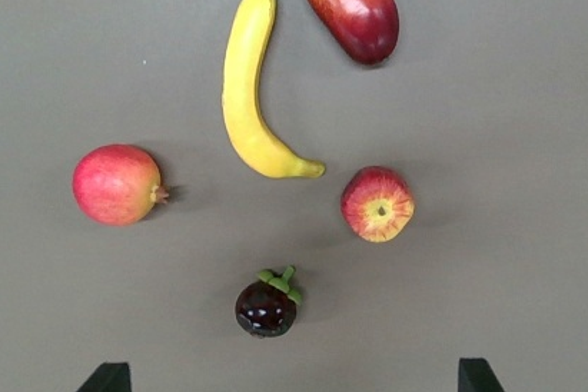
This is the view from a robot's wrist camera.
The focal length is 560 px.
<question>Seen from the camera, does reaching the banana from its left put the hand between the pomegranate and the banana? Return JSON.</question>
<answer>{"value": "yes"}</answer>
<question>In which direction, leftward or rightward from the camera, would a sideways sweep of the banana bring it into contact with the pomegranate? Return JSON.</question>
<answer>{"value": "leftward"}</answer>
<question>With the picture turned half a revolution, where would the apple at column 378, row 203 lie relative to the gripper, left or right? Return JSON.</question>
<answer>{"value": "left"}</answer>
